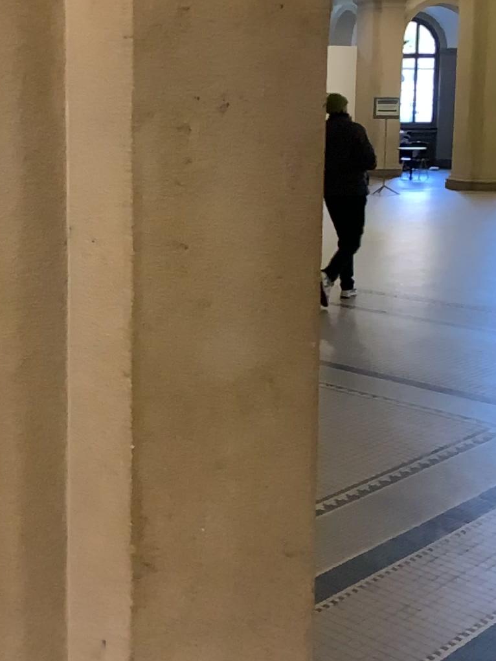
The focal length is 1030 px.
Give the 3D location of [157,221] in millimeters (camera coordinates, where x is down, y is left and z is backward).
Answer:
(-189, 159, -1783)

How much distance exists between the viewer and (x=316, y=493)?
14.4ft

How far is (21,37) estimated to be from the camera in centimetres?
173

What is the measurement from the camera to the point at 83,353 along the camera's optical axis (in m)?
1.82

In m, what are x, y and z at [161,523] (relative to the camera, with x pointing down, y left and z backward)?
(0.35, 0.16, -1.91)

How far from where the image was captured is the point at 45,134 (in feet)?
5.89

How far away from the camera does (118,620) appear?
191cm

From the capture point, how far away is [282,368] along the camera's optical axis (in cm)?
208

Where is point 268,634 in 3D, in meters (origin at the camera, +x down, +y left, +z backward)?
(0.62, -0.04, -2.20)

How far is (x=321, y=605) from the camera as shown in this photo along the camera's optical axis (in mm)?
3485

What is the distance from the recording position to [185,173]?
5.95 ft

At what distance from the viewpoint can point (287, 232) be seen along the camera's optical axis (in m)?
2.01
